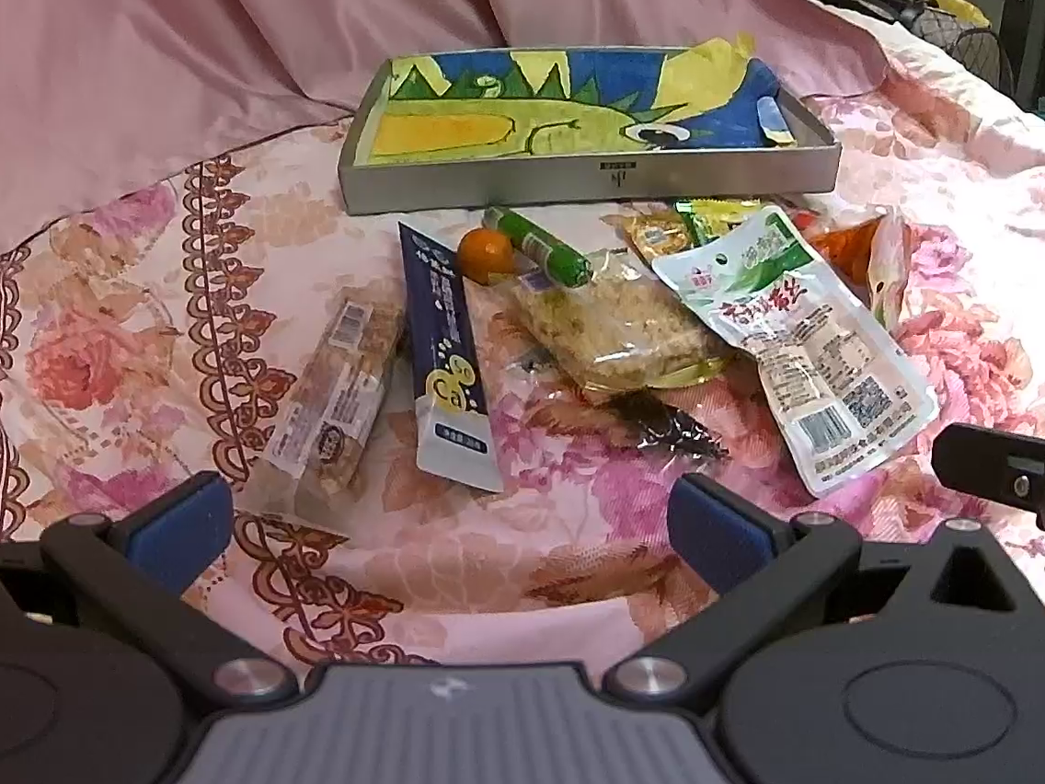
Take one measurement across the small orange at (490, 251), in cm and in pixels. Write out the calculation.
True span ≈ 3.2 cm
Edges: (459, 264), (511, 244)
Span in the image = √((511 - 459)² + (264 - 244)²) = 56 px
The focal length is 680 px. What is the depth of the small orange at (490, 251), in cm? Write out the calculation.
Depth = focal length · true span / span in the image = 680 · 3.2 / 56 = 38.9 cm
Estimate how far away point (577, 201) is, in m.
0.443
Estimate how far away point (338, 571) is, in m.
0.245
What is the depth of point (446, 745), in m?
0.051
